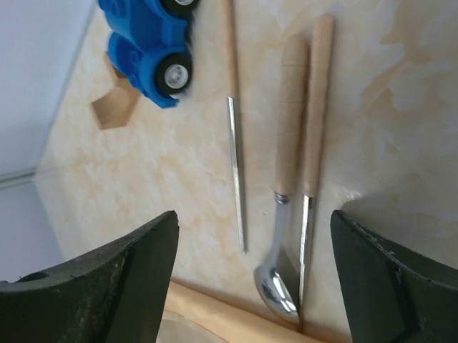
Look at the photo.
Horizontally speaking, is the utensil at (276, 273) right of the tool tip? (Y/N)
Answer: Y
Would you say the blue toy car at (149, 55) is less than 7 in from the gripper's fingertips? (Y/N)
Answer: Y
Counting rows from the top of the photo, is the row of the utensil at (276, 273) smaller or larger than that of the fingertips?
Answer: larger
